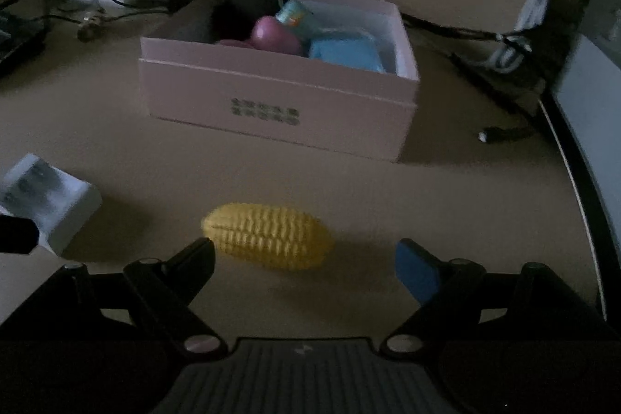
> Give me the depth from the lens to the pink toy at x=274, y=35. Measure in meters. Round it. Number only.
0.27
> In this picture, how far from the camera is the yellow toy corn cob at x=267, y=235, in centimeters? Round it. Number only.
15
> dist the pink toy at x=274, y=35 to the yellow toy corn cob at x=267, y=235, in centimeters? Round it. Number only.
19
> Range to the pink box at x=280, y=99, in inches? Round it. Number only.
9
